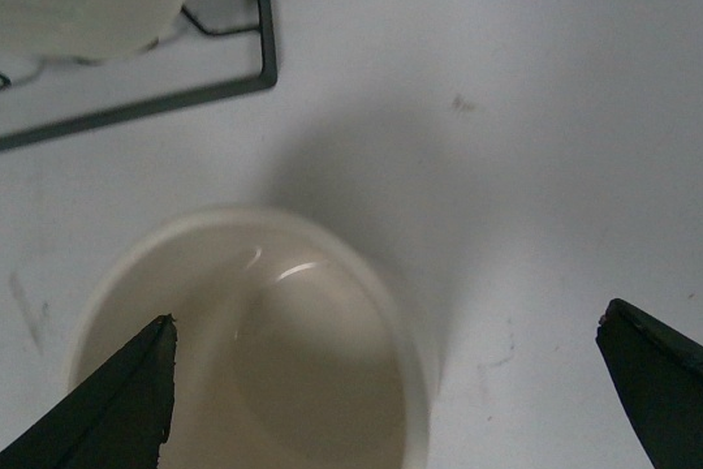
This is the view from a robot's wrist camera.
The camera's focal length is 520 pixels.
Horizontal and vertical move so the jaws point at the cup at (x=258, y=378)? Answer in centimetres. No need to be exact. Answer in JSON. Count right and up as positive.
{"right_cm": -3, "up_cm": -10}
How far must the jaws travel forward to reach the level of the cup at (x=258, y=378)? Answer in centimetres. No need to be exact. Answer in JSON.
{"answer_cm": 7}
